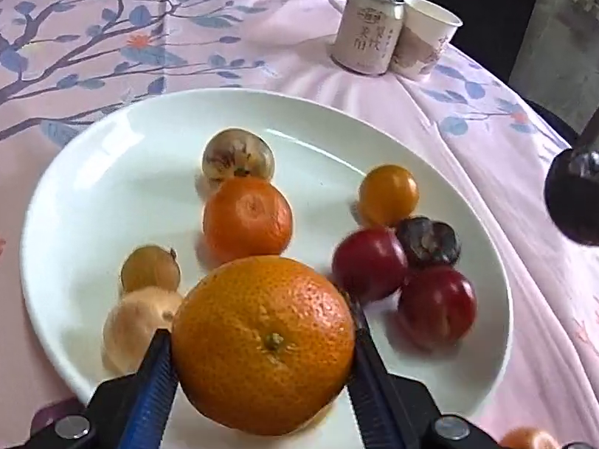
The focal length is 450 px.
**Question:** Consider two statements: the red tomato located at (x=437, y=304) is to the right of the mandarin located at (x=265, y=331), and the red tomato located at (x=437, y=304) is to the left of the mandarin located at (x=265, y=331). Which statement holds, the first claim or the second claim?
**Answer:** the first claim

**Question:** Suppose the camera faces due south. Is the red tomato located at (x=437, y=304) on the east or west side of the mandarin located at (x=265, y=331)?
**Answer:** west

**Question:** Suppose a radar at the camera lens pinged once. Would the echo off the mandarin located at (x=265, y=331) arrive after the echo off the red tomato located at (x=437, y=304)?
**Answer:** no

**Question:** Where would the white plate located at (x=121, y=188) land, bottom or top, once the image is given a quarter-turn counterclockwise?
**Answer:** bottom

